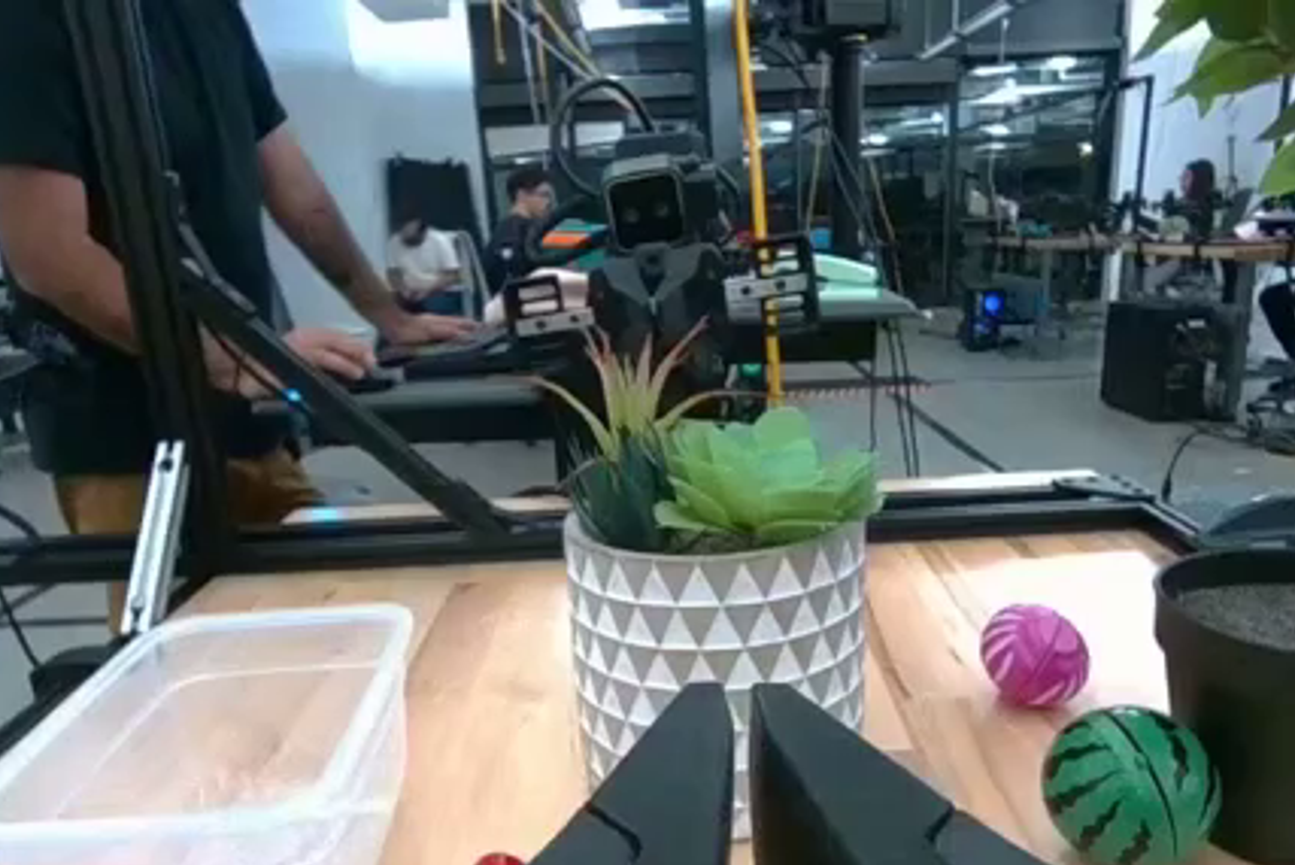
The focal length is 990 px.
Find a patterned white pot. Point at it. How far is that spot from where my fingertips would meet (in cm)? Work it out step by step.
Where the fingertips would meet: pixel (756, 721), depth ≈ 10.9 cm
Patterned white pot: pixel (741, 620), depth ≈ 38.9 cm
Ahead = object depth - fingertip depth = 38.9 - 10.9 = 28.0 cm
Right of the fingertips ≈ 2.1 cm
Down from the fingertips ≈ 0.8 cm
Distance = sqrt(ahead^2 + right^2 + down^2) = sqrt(28.0^2 + 2.1^2 + 0.8^2) = 28.1 cm
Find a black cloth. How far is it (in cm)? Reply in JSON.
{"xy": [95, 441], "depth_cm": 85.2}
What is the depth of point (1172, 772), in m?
0.365
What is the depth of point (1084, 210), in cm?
464.8
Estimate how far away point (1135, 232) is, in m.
4.256
